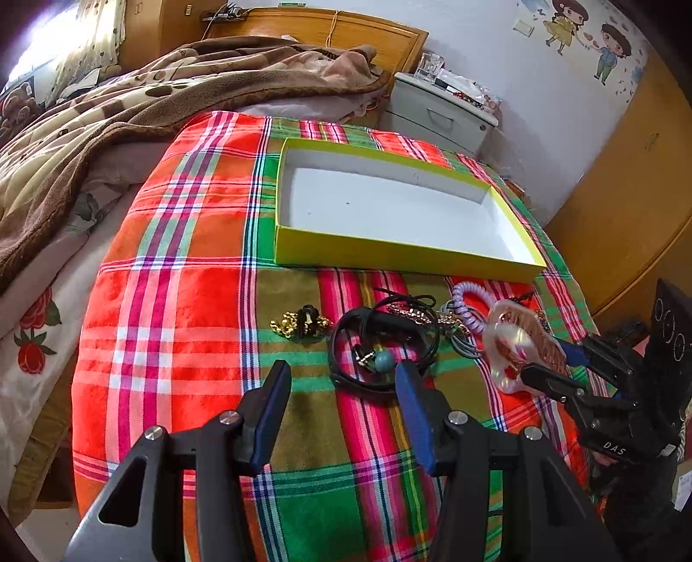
Query: Is the spot at (437, 224) set back farther from the camera than the spot at (200, 396)? Yes or no?
Result: yes
Query: closer to camera: the spot at (411, 141) or the spot at (241, 380)?
Result: the spot at (241, 380)
Query: For the spot at (373, 413) and the spot at (521, 289), which is farther from the camera?
Result: the spot at (521, 289)
Query: Please determine how far apart the spot at (271, 188) and the spot at (437, 224) are.
Result: about 171 millimetres
Query: The spot at (271, 188): more than 400 millimetres from the lens or not? Yes or no?
Result: no
